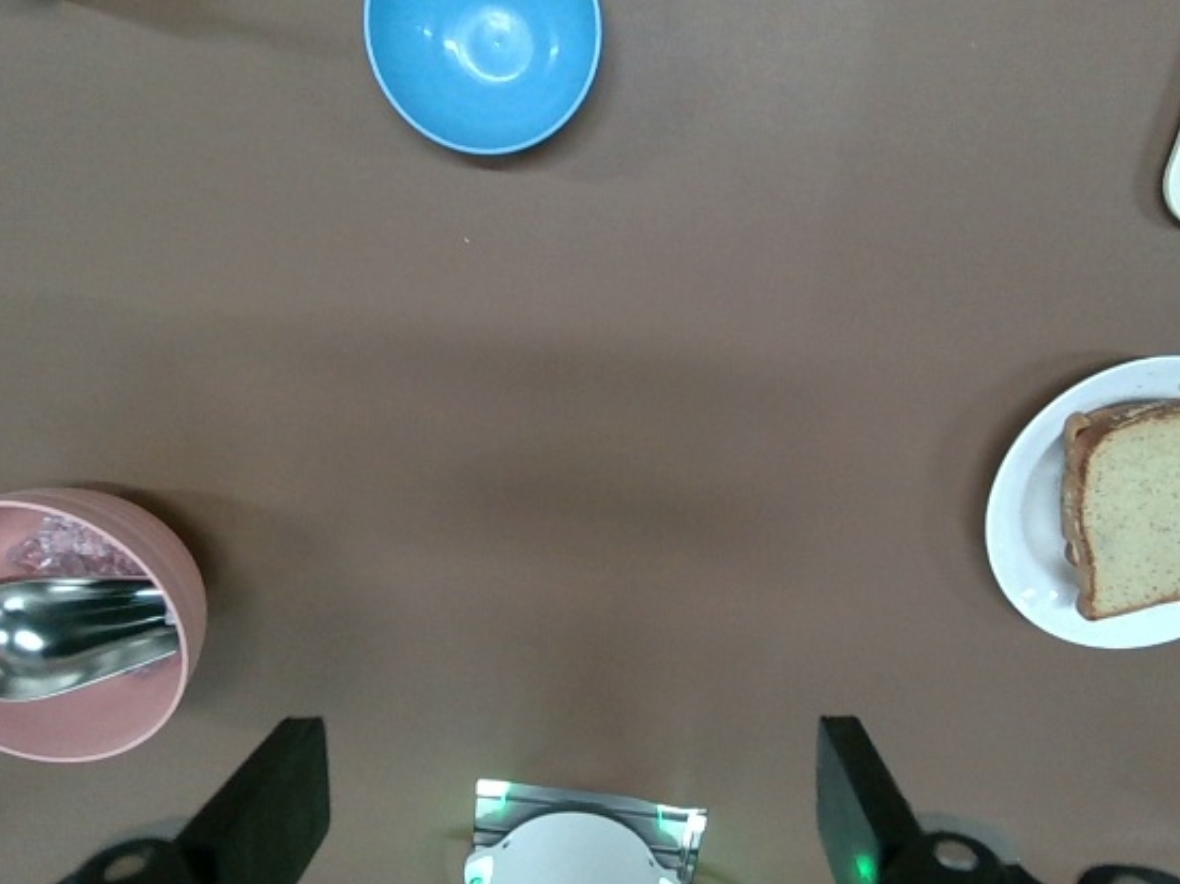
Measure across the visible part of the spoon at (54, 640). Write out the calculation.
Actual span ≈ 8.4 cm
Edges: (42, 576), (65, 692)
Span in pixels = √((65 - 42)² + (692 - 576)²) = 118 px
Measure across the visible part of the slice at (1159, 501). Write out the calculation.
Actual span ≈ 14.1 cm
Edges: (1150, 400), (1168, 601)
Span in pixels = √((1168 - 1150)² + (601 - 400)²) = 202 px
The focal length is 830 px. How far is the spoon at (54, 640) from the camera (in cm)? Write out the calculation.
Distance from the camera = focal length × actual span / span in pixels = 830 × 8.4 / 118 = 59.1 cm
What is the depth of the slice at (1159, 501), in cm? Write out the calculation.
Distance from the camera = focal length × actual span / span in pixels = 830 × 14.1 / 202 = 57.9 cm
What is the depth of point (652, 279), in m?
0.565
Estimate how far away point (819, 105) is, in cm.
53.1
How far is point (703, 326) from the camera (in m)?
0.574
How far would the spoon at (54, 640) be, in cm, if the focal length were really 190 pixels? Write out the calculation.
Distance from the camera = focal length × actual span / span in pixels = 190 × 8.4 / 118 = 13.5 cm
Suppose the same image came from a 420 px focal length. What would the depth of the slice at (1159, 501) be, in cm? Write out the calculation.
Distance from the camera = focal length × actual span / span in pixels = 420 × 14.1 / 202 = 29.3 cm
